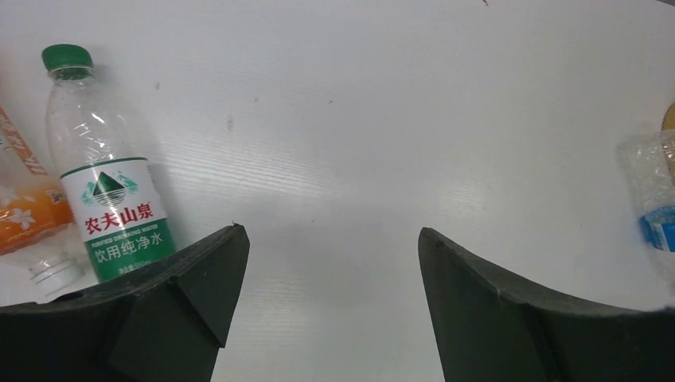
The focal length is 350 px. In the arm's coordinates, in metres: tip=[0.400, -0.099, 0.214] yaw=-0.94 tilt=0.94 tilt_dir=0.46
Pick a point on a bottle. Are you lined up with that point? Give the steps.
Bottle: pixel (111, 192)
Where the gripper would land if lowered straight down: (293, 217)
Error right in the image ≈ -0.143 m
Error up in the image ≈ 0.020 m
Image right, in the arm's axes = (cos(yaw), sin(yaw)) = (cos(-0.94), sin(-0.94)) = (0.590, -0.808)
Image up, in the arm's axes = (-sin(yaw), cos(yaw)) = (0.808, 0.590)
Move = error right * image right + error up * image up = -0.143 * (0.590, -0.808) + 0.020 * (0.808, 0.590) = (-0.068, 0.127) m
New position = tip + move = (0.400, -0.099) + (-0.068, 0.127) = (0.332, 0.028) m
Length of the move = sqrt((-0.068)^2 + 0.127^2) = 0.144 m
Lined up (within 0.02 m)? 0.144 >= 0.02, so no
